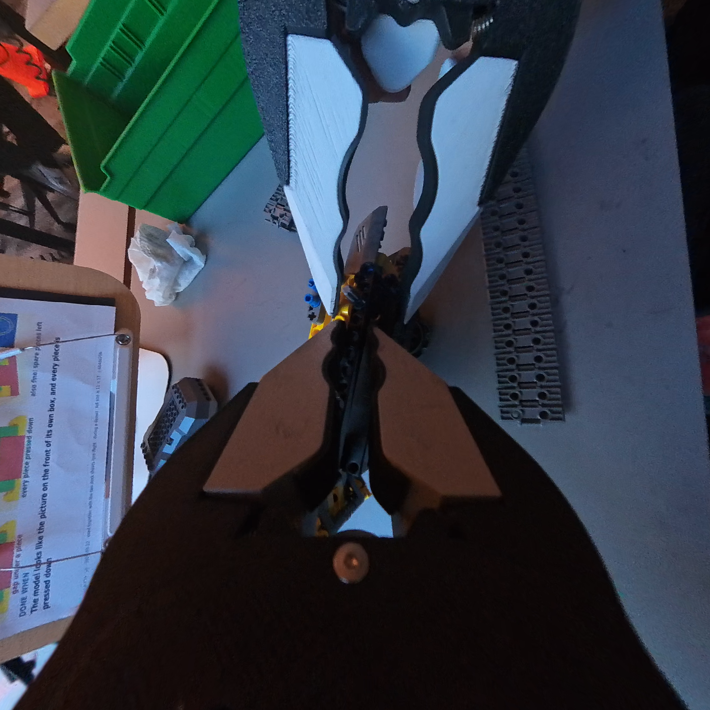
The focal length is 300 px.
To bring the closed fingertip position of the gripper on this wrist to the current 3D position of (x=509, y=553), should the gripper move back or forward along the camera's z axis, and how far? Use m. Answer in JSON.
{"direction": "back", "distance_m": 0.098}

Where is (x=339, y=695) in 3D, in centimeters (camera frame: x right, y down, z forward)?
(-0.2, 4.3, 3.8)

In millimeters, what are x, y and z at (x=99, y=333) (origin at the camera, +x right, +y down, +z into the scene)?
(-253, -21, 295)

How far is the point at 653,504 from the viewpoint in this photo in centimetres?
17.3

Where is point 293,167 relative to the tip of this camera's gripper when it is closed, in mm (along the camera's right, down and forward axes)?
(-23, -54, -42)

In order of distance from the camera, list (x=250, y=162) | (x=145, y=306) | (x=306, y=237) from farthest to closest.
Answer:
(x=145, y=306)
(x=250, y=162)
(x=306, y=237)

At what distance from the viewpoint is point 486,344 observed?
0.22 m

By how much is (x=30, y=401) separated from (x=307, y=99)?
1.128 feet

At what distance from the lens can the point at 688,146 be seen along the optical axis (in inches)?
9.71

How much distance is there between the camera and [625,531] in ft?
0.58

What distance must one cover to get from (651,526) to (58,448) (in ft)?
1.48

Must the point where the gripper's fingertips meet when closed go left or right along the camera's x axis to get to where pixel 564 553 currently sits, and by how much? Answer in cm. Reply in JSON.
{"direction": "right", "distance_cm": 3.9}

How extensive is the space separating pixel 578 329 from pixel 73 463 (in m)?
0.43

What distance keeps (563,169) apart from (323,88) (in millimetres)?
195

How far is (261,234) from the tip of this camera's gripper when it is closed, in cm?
23.4

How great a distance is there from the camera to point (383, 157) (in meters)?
0.27

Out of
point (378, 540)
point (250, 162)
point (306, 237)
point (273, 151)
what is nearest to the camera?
point (378, 540)

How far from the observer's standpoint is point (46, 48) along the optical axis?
5.071 ft

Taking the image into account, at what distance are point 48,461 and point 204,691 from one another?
1.133ft

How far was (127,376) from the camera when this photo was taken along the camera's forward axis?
0.967ft

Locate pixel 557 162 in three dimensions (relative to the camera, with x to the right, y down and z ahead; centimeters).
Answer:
(14.2, -13.5, 20.8)

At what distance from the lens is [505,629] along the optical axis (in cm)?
4.3

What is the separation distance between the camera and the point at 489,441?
0.249ft

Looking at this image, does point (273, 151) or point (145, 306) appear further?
point (145, 306)

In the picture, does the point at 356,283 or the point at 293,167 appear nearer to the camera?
the point at 293,167
